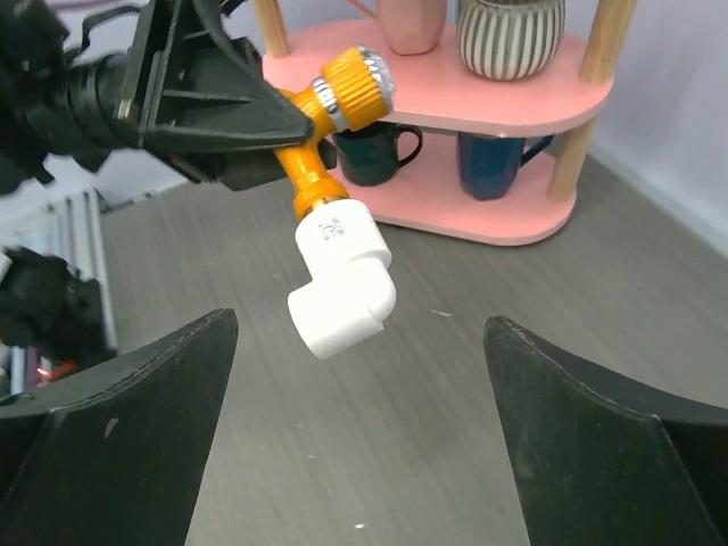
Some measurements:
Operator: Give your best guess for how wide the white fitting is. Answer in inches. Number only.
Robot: 2
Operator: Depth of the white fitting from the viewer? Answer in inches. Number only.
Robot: 7
